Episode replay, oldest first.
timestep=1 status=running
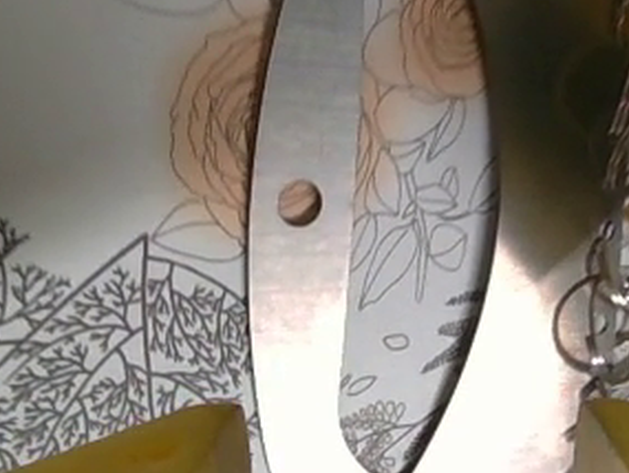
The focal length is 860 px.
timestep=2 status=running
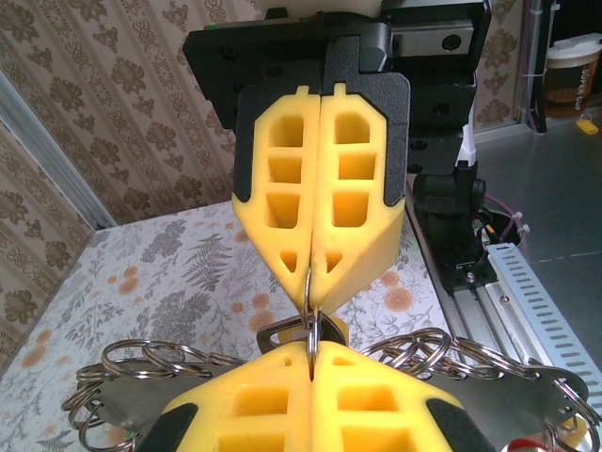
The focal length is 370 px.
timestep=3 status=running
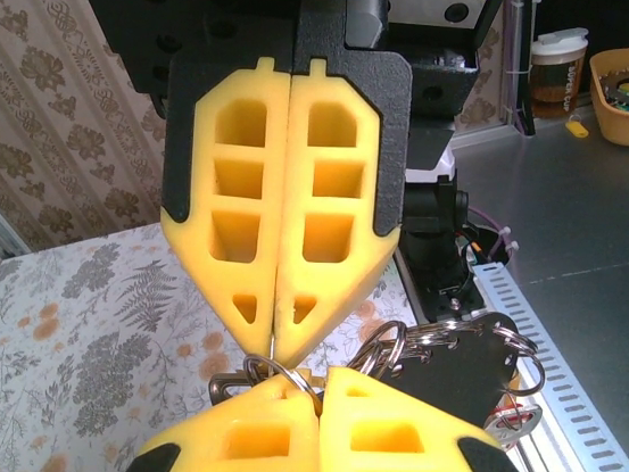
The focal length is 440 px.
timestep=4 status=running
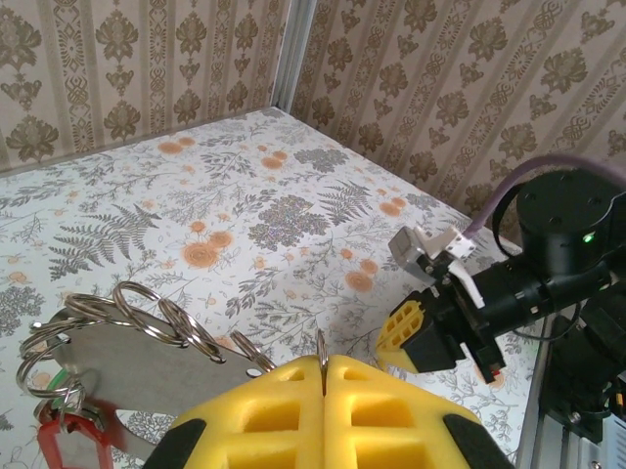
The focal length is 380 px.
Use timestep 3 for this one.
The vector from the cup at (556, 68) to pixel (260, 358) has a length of 83.4cm.
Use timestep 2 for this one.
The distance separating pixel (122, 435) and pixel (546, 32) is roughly 91.9cm.
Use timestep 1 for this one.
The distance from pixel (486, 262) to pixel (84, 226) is 7.8cm.
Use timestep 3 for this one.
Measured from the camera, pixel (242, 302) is 9.5cm away.
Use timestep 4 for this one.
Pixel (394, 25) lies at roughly 76.3cm from the camera.
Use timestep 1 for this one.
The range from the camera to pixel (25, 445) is 13.9cm.
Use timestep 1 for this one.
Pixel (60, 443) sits 14.1cm from the camera.
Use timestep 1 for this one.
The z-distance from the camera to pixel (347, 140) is 15.5cm.
